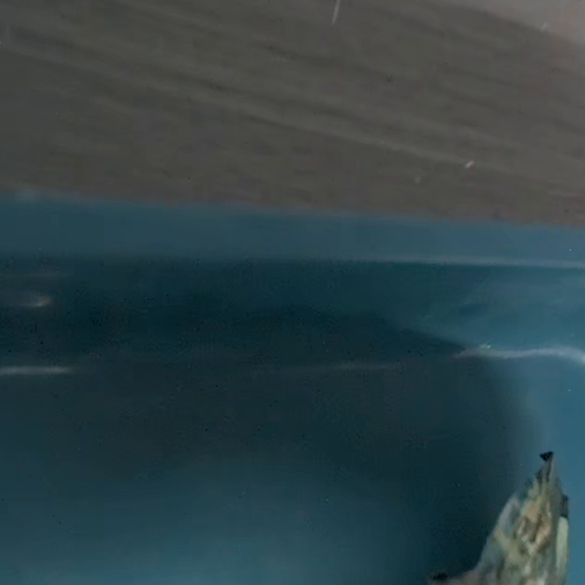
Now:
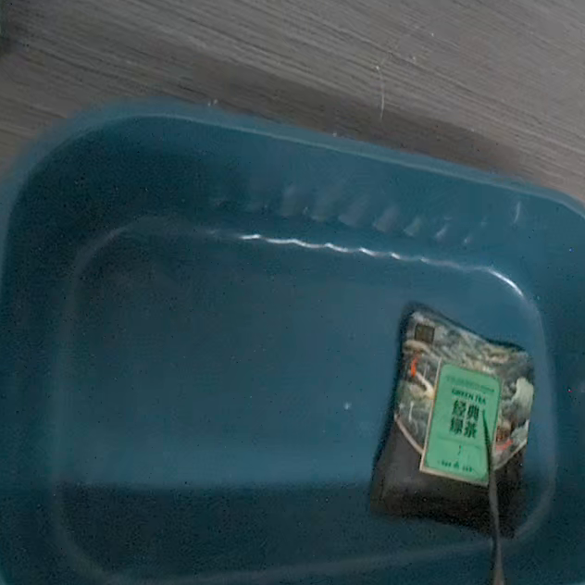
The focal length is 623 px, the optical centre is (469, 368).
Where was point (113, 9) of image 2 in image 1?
out of view
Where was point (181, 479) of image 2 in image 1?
out of view
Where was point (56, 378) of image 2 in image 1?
out of view
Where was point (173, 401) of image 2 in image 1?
out of view
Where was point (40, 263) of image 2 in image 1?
out of view
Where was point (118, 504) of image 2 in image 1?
out of view
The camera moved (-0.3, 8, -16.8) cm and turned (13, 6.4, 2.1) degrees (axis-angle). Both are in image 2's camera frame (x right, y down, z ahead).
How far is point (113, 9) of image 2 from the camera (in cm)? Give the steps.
Match in image 1: out of view, so can't triangulate
Depth ≈ 26.1 cm
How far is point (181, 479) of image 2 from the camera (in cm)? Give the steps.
Match in image 1: out of view, so can't triangulate
Depth ≈ 23.7 cm
